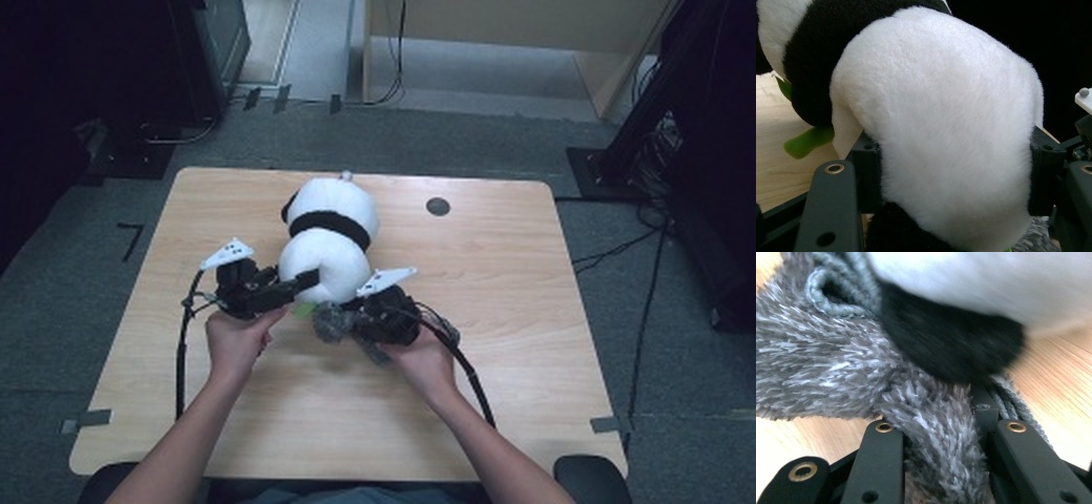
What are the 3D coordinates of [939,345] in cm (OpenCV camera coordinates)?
(0.5, -1.0, 7.4)

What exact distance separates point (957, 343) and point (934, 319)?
0.035ft

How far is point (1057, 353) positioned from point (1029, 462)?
0.417 feet

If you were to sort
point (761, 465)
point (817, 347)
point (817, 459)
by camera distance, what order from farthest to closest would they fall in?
point (761, 465), point (817, 347), point (817, 459)

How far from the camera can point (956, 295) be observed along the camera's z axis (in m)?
0.071

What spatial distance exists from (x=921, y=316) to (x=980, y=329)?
0.020 meters

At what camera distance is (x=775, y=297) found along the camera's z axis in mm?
82

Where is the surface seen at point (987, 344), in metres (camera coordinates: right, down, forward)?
(0.021, -0.011, 0.075)

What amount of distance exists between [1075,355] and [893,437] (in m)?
0.147

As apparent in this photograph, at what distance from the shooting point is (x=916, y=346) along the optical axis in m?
0.075

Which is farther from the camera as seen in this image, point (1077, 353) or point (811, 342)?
point (1077, 353)

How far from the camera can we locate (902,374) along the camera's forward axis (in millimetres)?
78

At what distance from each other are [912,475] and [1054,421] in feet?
0.351

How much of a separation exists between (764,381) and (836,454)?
7.6cm

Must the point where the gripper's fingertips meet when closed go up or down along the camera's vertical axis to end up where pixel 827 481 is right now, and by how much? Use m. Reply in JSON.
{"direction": "down", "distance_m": 0.020}

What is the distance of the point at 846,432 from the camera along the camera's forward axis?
0.147 m

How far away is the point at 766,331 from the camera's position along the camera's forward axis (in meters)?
0.080

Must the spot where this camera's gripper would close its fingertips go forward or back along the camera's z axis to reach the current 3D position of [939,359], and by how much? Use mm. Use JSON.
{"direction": "back", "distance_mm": 38}

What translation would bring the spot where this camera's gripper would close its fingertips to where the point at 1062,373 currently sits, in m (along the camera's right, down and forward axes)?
(0.085, -0.010, 0.040)

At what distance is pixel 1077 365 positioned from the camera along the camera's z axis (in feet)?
0.507

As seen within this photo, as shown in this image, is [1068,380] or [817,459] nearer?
[817,459]

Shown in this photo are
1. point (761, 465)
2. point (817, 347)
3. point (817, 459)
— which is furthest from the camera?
point (761, 465)

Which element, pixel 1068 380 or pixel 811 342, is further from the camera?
pixel 1068 380

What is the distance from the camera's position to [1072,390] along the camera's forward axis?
0.147m

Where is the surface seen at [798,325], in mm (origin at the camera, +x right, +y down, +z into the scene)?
(-45, -19, 80)

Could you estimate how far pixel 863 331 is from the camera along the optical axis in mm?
79

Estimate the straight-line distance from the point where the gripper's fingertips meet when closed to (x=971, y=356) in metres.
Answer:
0.041
